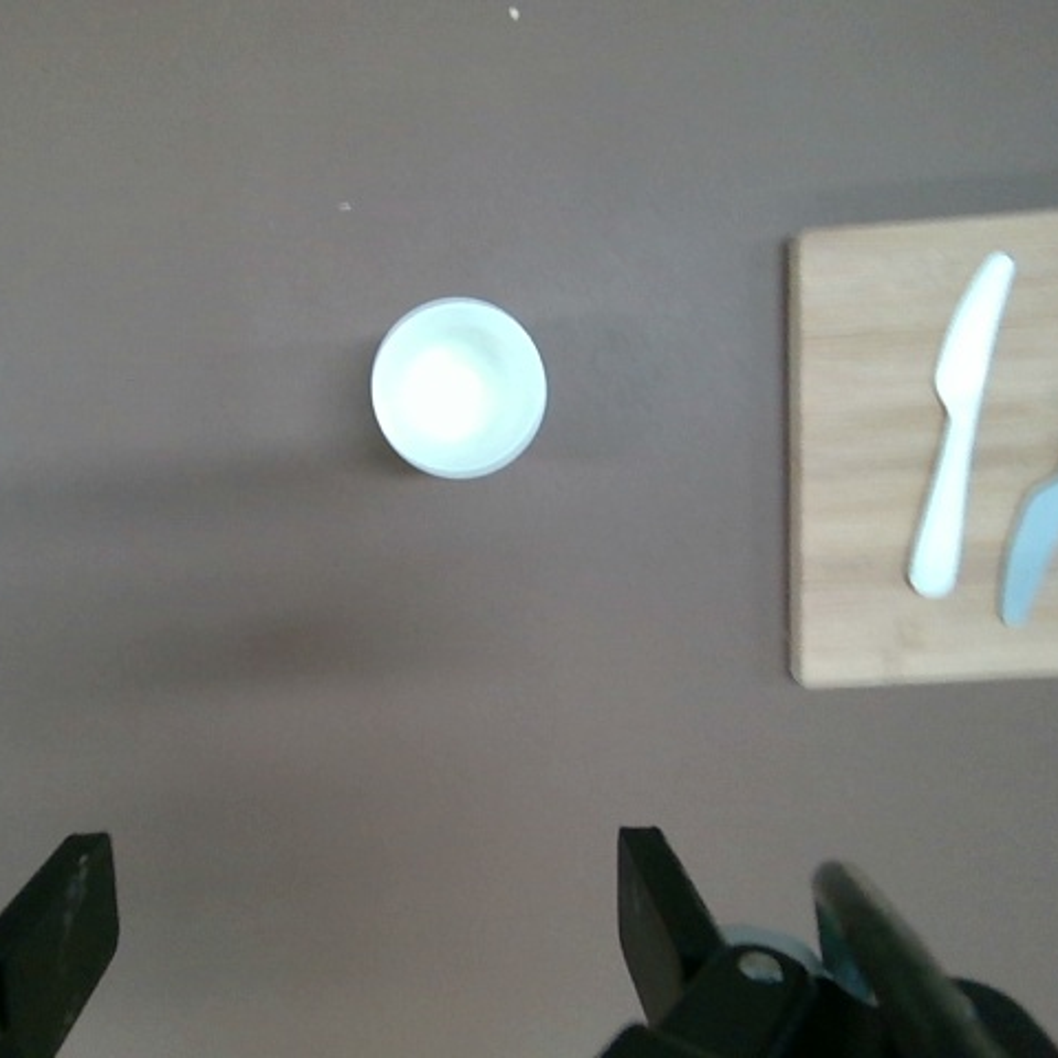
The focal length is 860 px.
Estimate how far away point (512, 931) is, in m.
0.50
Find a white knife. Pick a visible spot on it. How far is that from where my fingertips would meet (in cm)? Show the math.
Where the fingertips would meet: pixel (365, 843), depth ≈ 16.4 cm
White knife: pixel (962, 369), depth ≈ 43.0 cm
Ahead = object depth - fingertip depth = 43.0 - 16.4 = 26.6 cm
Right of the fingertips ≈ 28.5 cm
Down from the fingertips ≈ -14.3 cm
Distance = sqrt(ahead^2 + right^2 + down^2) = sqrt(26.6^2 + 28.5^2 + (-14.3)^2) = 41.5 cm
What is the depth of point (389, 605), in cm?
47.1
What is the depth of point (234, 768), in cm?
48.8
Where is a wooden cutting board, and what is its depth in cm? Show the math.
Pixel: (873, 292)
Edges: (954, 220), (958, 676)
Apparent span = sqrt((958 - 954)^2 + (676 - 220)^2) = 456 px
Actual span ≈ 23.7 cm
Distance = focal length * actual span / apparent span = 860 * 23.7 / 456 = 44.7 cm
